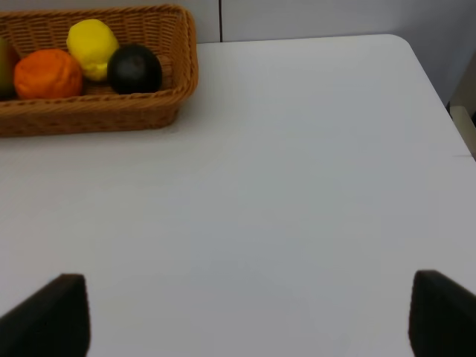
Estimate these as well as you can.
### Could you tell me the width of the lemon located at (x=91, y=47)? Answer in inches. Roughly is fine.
2 in

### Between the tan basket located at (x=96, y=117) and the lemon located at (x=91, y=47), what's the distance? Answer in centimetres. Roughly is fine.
9 cm

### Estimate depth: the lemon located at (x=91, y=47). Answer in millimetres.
529 mm

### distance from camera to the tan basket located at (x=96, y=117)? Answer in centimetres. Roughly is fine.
50 cm

